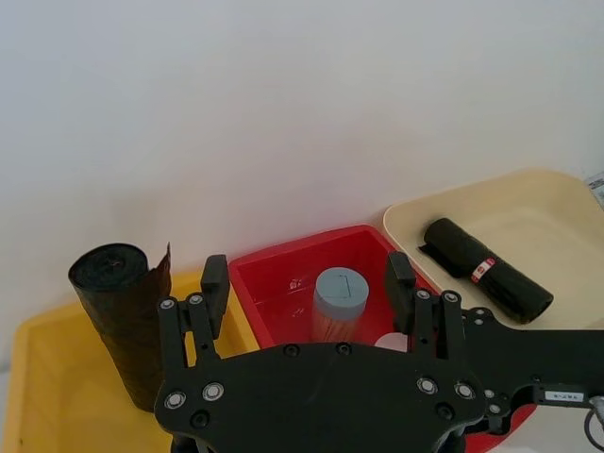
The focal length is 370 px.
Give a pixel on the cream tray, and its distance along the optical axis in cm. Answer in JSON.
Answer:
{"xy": [529, 204], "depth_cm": 61.6}

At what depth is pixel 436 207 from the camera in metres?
0.529

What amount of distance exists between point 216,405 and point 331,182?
337 millimetres

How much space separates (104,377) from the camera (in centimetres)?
35.1

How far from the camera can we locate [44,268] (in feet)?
1.032

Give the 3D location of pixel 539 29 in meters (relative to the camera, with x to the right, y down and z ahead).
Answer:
(0.285, -0.238, 0.440)

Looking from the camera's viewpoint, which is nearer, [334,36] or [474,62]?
[334,36]

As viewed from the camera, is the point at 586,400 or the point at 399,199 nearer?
the point at 586,400

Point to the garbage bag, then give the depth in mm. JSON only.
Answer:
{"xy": [486, 270], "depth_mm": 468}

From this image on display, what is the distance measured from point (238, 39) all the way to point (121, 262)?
19.1 centimetres

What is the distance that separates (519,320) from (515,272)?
0.193 feet

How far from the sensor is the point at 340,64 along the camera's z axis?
34.6 centimetres

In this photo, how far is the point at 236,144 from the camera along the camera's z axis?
337 mm

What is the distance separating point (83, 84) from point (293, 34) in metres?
0.166

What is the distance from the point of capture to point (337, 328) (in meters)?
0.363

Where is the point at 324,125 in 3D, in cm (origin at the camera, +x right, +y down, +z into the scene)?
(2.3, -10.4, 37.3)

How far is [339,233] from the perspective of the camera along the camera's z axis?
1.505 feet

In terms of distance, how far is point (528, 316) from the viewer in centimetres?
43.6

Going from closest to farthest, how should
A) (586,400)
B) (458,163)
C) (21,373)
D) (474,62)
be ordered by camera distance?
(586,400), (21,373), (474,62), (458,163)
